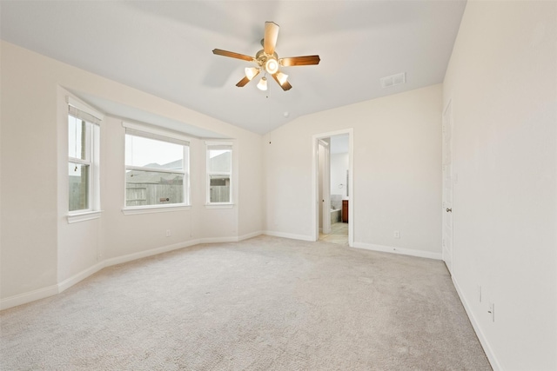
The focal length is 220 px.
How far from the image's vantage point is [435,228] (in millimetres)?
3527

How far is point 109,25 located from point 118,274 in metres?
2.90

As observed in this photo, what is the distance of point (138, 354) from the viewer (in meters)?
1.54

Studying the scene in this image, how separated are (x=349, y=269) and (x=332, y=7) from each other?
3.09 m

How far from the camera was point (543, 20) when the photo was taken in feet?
3.14

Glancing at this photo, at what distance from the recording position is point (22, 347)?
1611 millimetres

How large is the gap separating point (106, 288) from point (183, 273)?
0.82 m

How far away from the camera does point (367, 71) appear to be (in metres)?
3.20

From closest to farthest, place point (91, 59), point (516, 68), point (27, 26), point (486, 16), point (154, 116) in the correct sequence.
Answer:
point (516, 68) < point (486, 16) < point (27, 26) < point (91, 59) < point (154, 116)

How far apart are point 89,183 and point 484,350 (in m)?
4.53

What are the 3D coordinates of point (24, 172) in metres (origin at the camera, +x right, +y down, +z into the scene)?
(-2.54, -0.13, 2.24)

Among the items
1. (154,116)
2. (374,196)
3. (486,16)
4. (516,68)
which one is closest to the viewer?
(516,68)

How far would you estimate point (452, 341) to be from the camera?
5.44ft

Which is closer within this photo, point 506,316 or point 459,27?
point 506,316

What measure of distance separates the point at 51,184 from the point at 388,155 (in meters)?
4.68

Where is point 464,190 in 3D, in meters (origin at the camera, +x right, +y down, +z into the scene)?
(1.79, 0.05, 2.16)

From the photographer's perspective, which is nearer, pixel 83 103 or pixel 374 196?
pixel 83 103

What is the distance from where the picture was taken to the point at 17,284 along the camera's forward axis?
220cm

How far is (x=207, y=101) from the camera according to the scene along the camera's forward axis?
371cm

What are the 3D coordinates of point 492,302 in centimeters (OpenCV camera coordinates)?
(142, 78, 149)

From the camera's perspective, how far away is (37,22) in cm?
202

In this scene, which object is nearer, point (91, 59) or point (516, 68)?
point (516, 68)

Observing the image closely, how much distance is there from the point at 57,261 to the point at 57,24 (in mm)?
2384
